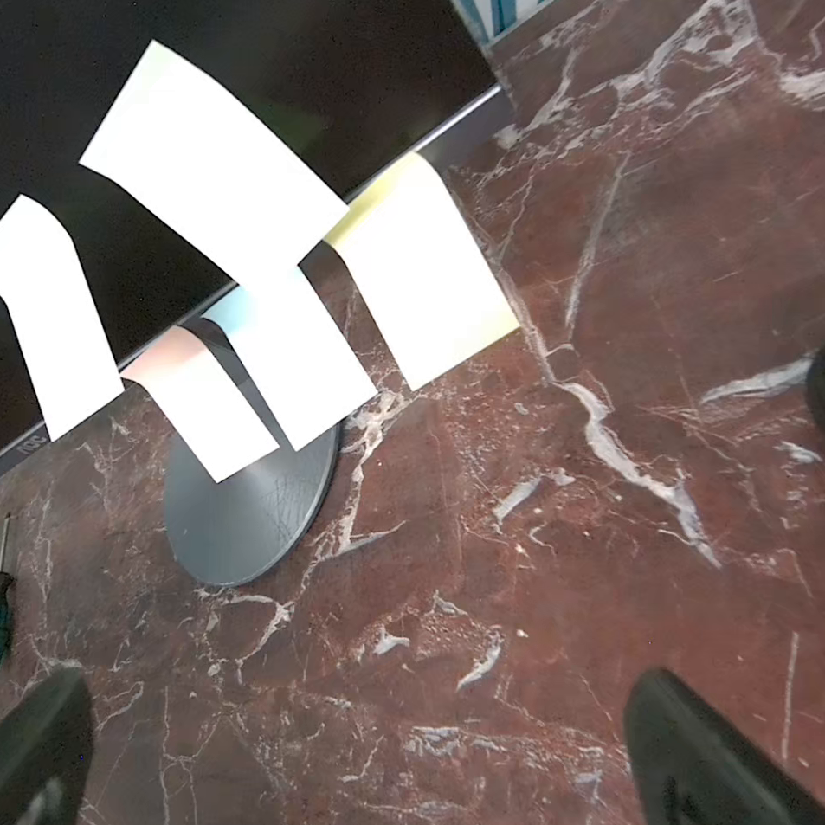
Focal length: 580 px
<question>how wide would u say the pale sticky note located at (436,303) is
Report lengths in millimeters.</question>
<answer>49 mm</answer>
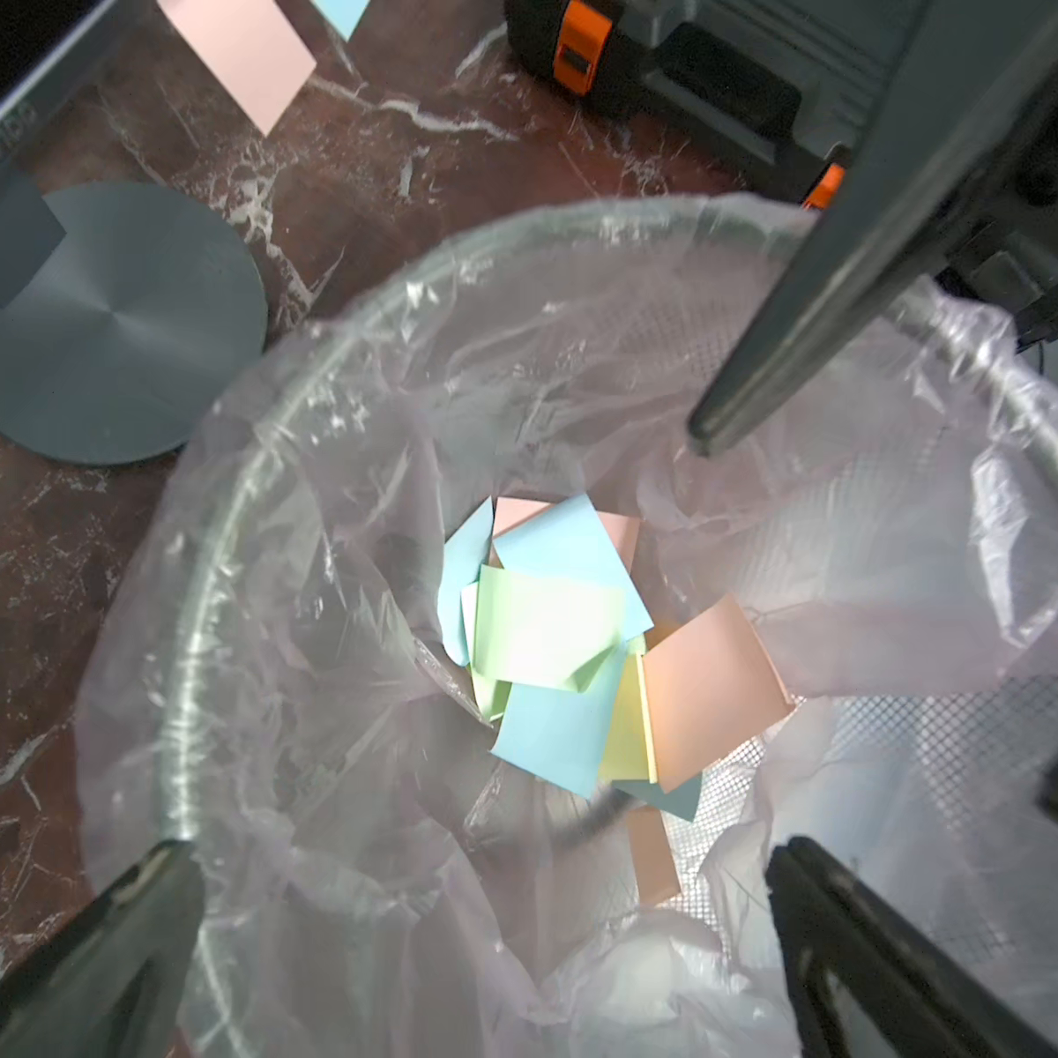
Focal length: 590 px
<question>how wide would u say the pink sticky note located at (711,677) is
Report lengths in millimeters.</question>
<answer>58 mm</answer>
